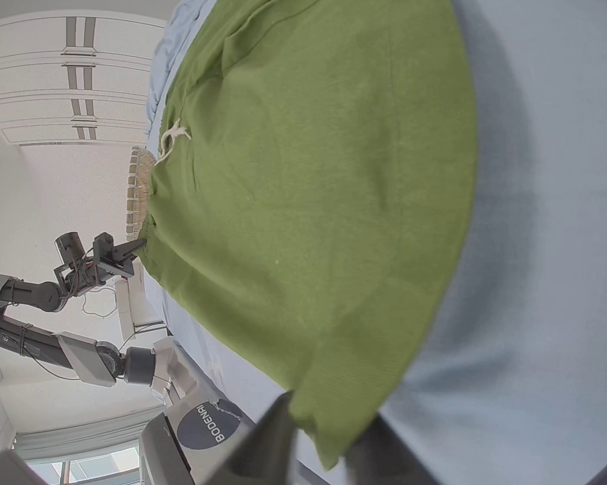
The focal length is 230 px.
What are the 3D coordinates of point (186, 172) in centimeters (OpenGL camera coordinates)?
(-12.1, 7.5, -21.9)

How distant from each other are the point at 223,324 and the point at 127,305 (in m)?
3.52

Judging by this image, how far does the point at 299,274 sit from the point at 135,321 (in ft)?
12.27

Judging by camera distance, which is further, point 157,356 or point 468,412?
point 157,356

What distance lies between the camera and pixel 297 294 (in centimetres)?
10.4

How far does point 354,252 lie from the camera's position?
3.27 inches

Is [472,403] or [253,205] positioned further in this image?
[253,205]

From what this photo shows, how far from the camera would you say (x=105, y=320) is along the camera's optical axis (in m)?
2.35

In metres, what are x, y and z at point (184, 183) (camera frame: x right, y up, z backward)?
(-0.126, 0.066, -0.225)

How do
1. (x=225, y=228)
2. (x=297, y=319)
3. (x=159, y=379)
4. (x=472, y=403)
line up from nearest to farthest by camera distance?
(x=472, y=403) < (x=297, y=319) < (x=225, y=228) < (x=159, y=379)

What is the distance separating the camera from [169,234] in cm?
22.9

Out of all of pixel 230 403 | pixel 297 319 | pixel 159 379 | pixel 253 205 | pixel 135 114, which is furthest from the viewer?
pixel 135 114

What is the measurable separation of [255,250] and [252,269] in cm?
1.1

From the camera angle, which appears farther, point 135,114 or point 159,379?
point 135,114

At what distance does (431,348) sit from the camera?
0.06 m

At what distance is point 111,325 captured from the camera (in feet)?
7.91

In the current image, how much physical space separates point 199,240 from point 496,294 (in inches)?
7.81

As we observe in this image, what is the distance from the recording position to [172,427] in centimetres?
17.9

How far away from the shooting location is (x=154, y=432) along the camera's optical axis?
0.17 m

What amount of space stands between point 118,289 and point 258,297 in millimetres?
3485

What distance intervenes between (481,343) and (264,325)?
0.10m

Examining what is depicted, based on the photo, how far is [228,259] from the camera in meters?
0.15

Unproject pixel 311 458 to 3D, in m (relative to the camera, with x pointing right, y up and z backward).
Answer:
(0.004, -0.148, -0.113)
